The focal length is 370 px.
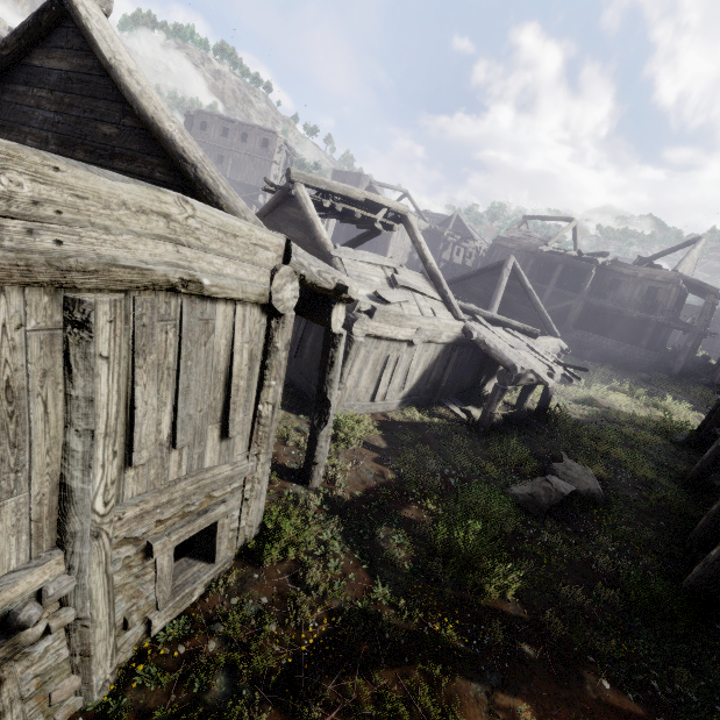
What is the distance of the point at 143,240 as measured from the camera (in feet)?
9.74

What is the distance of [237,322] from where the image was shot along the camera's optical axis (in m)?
4.20

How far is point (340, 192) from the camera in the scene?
12.8 meters

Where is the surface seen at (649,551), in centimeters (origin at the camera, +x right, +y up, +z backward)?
(670, -444, -855)

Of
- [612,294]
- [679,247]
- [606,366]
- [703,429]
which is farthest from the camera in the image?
[679,247]

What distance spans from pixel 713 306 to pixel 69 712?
1514 inches

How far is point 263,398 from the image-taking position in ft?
16.8

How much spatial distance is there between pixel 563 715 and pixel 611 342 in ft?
85.5

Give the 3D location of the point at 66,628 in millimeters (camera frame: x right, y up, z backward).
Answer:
(-2678, -2454, -3418)

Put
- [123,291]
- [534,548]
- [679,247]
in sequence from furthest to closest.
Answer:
[679,247], [534,548], [123,291]

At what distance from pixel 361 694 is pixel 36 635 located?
354cm

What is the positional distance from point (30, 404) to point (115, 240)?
1299mm

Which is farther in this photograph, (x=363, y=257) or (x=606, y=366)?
(x=606, y=366)

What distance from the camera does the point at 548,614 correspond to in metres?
6.24

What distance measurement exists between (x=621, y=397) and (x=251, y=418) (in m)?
21.0

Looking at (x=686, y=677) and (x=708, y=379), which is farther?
(x=708, y=379)

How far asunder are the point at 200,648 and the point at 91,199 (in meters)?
5.04

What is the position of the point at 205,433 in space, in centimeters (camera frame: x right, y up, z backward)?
(-179, -85, -433)

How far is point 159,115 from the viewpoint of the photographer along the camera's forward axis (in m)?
4.84

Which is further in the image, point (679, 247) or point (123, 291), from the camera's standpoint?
point (679, 247)

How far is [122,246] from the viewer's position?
2.80 meters

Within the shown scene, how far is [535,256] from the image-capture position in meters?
30.0

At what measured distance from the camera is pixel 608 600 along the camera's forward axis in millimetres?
6919
